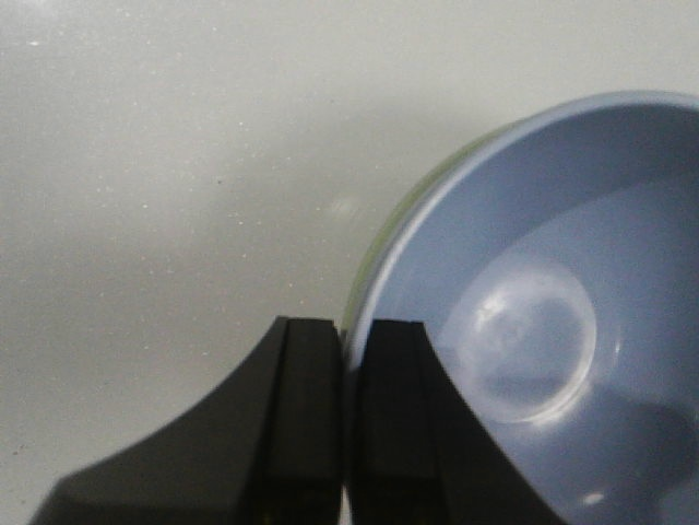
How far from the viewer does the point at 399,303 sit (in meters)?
0.151

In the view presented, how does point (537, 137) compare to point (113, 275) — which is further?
point (113, 275)

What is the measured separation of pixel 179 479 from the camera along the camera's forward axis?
63 mm

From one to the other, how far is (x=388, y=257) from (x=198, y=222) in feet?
0.311

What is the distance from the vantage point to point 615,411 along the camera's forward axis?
0.562 ft

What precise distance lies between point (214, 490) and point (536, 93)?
0.583 ft

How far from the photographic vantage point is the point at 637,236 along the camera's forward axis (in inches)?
6.47

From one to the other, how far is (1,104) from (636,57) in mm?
221

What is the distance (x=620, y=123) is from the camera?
0.130 m

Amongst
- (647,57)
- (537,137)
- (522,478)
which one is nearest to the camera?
(522,478)

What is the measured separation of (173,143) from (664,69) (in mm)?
181

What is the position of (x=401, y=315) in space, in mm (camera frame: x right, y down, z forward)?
(15, 22, 154)

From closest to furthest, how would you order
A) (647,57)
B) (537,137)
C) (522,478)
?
1. (522,478)
2. (537,137)
3. (647,57)

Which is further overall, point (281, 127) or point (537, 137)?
point (281, 127)

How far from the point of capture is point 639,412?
0.557 feet

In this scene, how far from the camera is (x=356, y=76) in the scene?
18.7 cm

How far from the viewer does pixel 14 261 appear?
178 millimetres

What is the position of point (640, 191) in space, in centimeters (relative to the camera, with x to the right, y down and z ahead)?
(8.4, -1.3, 15.7)

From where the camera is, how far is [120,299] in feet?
0.601

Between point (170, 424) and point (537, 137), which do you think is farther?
point (537, 137)

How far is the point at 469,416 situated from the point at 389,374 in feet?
0.053

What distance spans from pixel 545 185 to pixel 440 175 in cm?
4.5

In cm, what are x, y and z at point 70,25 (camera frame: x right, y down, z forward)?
(-9.1, -6.9, 17.5)
